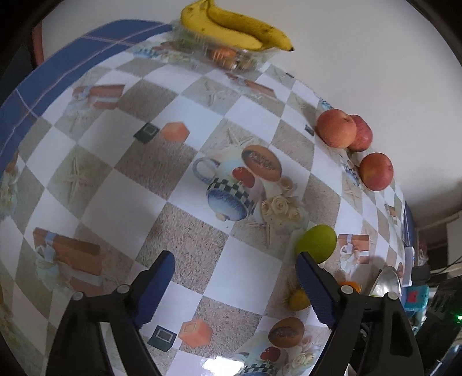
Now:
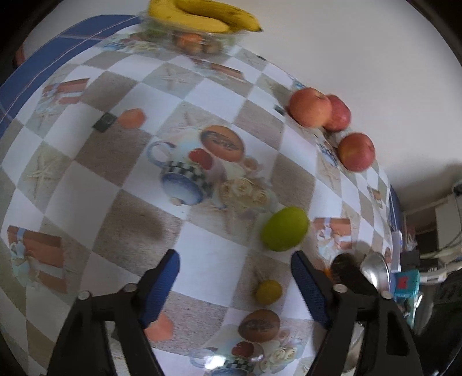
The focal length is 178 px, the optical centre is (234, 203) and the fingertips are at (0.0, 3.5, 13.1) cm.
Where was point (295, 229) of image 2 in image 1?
[324, 245]
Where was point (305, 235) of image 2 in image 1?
[333, 251]
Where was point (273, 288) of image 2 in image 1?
[303, 298]
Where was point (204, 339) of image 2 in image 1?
[238, 344]
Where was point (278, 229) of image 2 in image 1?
[309, 245]
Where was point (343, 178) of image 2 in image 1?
[364, 197]
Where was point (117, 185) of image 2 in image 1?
[163, 197]
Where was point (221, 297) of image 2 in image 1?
[256, 306]
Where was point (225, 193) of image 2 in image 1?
[265, 210]
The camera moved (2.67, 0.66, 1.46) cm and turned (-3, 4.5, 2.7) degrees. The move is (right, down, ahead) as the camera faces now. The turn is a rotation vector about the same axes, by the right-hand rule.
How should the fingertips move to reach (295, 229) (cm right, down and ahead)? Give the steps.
Same point in image 1: (324, 245)
Lens distortion: too large to triangulate
Estimated depth ≈ 15.5 cm
Right of the camera ≈ 5.6 cm
Down from the camera ≈ 2.4 cm
Offset = (right, down, depth) - fingertips = (5.6, 2.4, 15.5) - (0.0, 3.5, 13.1) = (5.6, -1.1, 2.4) cm
Between the fingers? no
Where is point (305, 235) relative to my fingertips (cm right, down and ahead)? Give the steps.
Same point in image 1: (333, 251)
Lens distortion: too large to triangulate
Estimated depth ≈ 16.3 cm
Right of the camera ≈ 7.0 cm
Down from the camera ≈ 3.2 cm
Offset = (right, down, depth) - fingertips = (7.0, 3.2, 16.3) - (0.0, 3.5, 13.1) = (7.0, -0.3, 3.2) cm
Between the fingers? no
